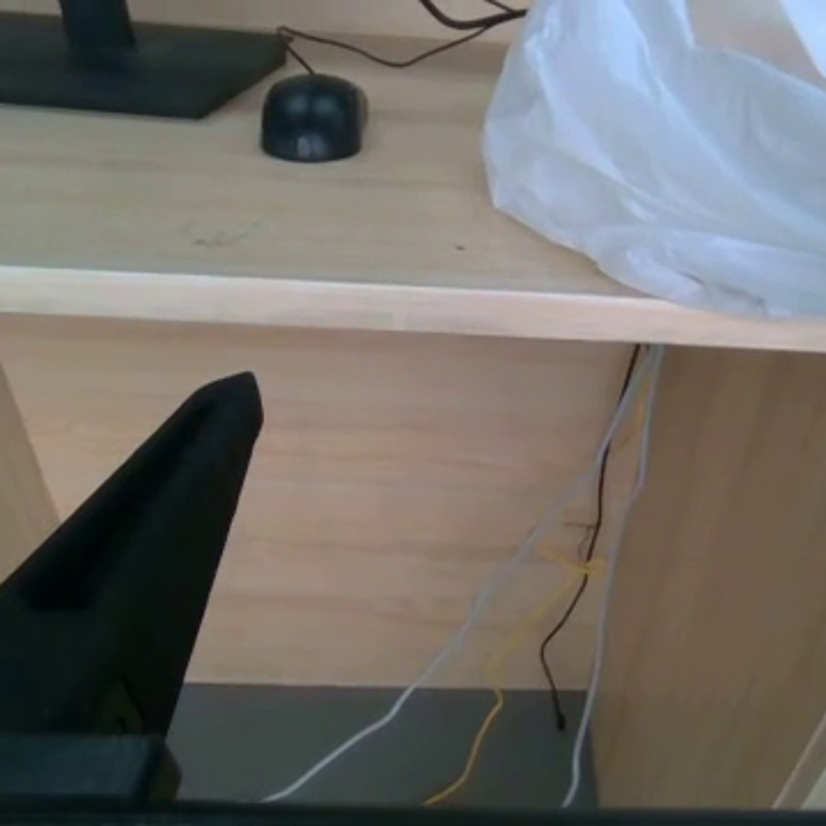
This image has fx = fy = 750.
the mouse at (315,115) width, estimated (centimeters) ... 5.1
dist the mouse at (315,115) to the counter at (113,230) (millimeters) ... 125
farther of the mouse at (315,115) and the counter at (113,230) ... mouse
